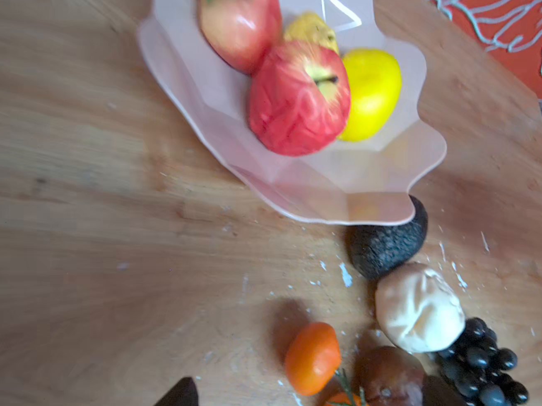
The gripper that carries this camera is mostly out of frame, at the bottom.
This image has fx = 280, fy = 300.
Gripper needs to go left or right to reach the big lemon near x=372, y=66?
In the photo, the big lemon near x=372, y=66 is found to the right of the gripper.
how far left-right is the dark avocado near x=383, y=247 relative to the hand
The left/right displacement of the dark avocado near x=383, y=247 relative to the tool tip is 6.3 centimetres right.
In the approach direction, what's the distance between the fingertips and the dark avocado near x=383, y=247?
Looking down the gripper's axis, the fingertips are behind the dark avocado near x=383, y=247 by 13.5 centimetres.
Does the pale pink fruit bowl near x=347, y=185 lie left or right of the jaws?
In the photo, the pale pink fruit bowl near x=347, y=185 is found to the right of the gripper.
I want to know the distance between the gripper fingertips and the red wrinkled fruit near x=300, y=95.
Straight-line range from the fingertips to the red wrinkled fruit near x=300, y=95: 16.3 centimetres.
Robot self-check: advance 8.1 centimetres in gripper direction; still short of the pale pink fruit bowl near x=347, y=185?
yes
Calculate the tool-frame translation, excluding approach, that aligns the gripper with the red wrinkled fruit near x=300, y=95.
In the gripper's own frame, pointing the fingers straight at the red wrinkled fruit near x=300, y=95 calls for a shift of 0.4 centimetres left and 8.1 centimetres up.
